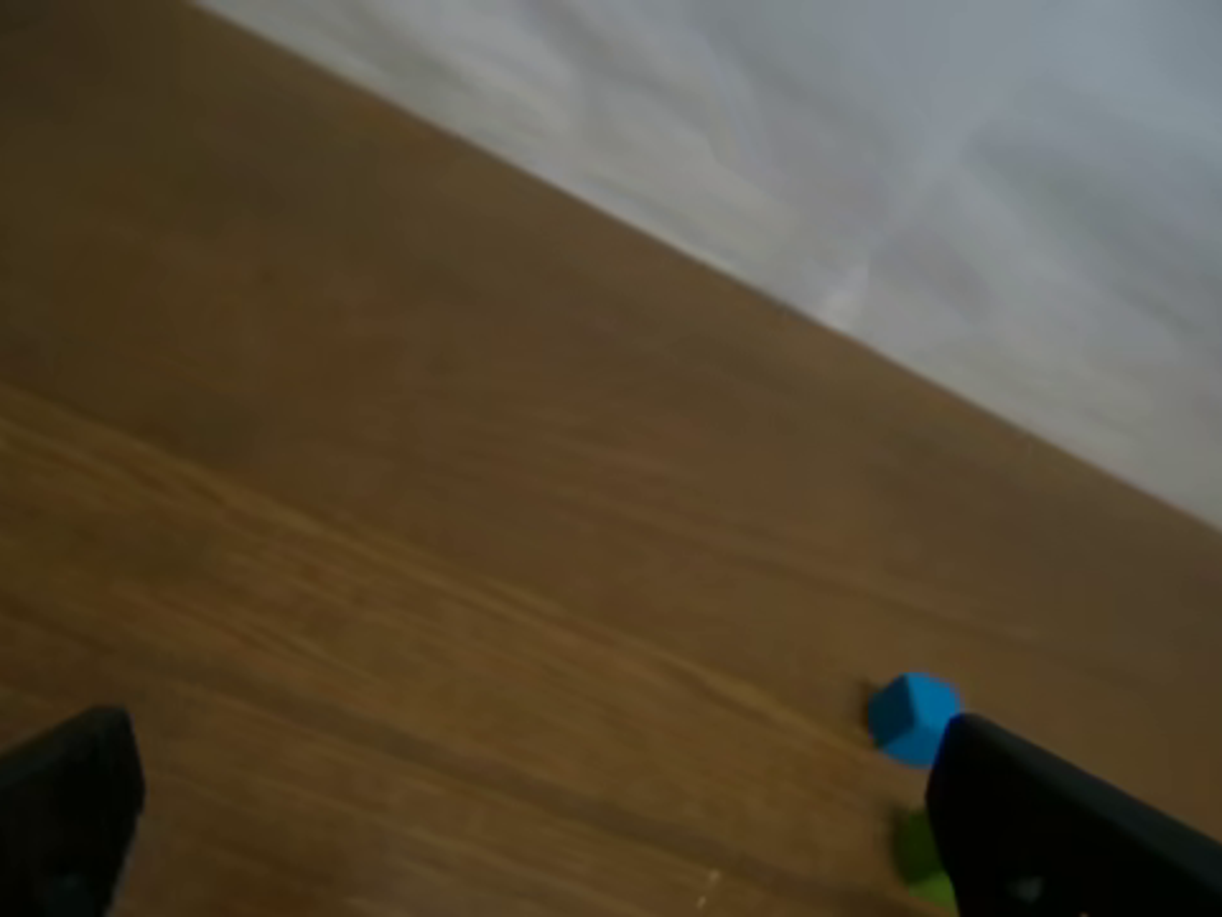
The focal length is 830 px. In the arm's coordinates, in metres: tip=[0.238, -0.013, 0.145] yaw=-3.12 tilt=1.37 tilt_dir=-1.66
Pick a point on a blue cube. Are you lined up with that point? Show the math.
Blue cube: pixel (907, 719)
Going straight down, the gripper lands: below the picture
Gap right in the picture ≈ 0.228 m
Gap up in the picture ≈ 0.150 m
Picture right, in the arm's axes = (cos(yaw), sin(yaw)) = (cos(-3.12), sin(-3.12)) = (-1.000, -0.022)
Picture up, in the arm's axes = (-sin(yaw), cos(yaw)) = (0.022, -1.000)
Move = gap right × picture right + gap up × picture up = 0.228 × (-1.000, -0.022) + 0.150 × (0.022, -1.000) = (-0.225, -0.155) m
New position = tip + move = (0.238, -0.013) + (-0.225, -0.155) = (0.013, -0.168) m
Length of the move = √((-0.225)² + (-0.155)²) = 0.273 m
Lined up (within 0.02 m)? 0.273 ≥ 0.02, so no
